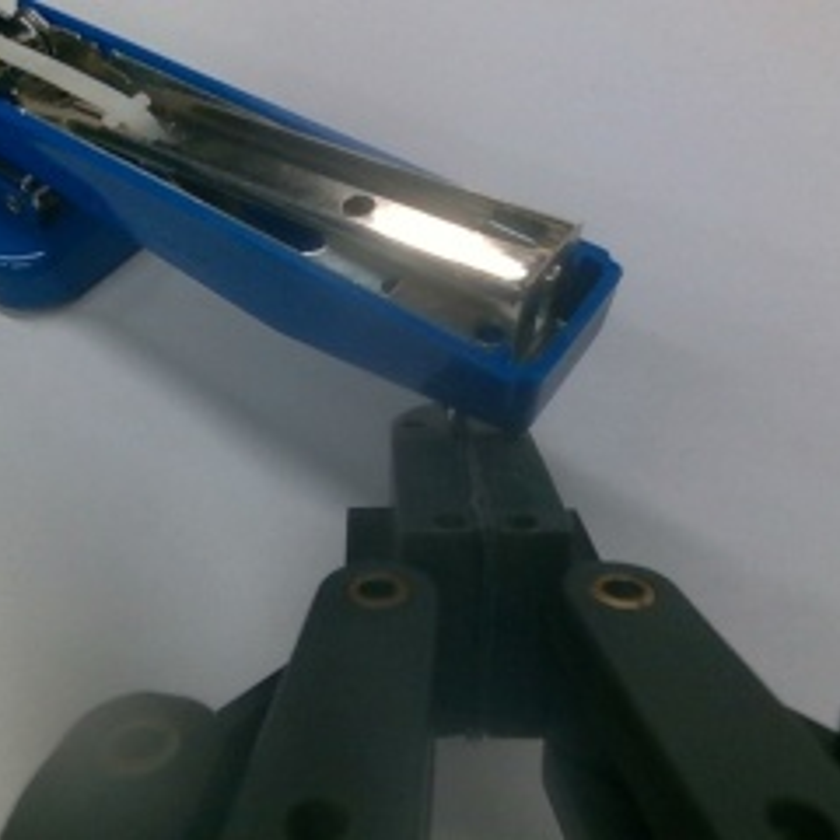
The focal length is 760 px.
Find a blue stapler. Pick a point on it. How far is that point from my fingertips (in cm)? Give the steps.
Where the fingertips would meet: at (444, 463), depth ≈ 11.2 cm
Blue stapler: at (36, 148), depth ≈ 11.4 cm
Forward = object depth - fingertip depth = 11.4 - 11.2 = 0.2 cm
Right of the fingertips ≈ -6.1 cm
Down from the fingertips ≈ -4.7 cm
Distance = sqrt(forward^2 + right^2 + down^2) = sqrt(0.2^2 + (-6.1)^2 + (-4.7)^2) = 7.7 cm
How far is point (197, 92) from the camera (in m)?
0.115
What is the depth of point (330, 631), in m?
0.064
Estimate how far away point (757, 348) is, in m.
0.138
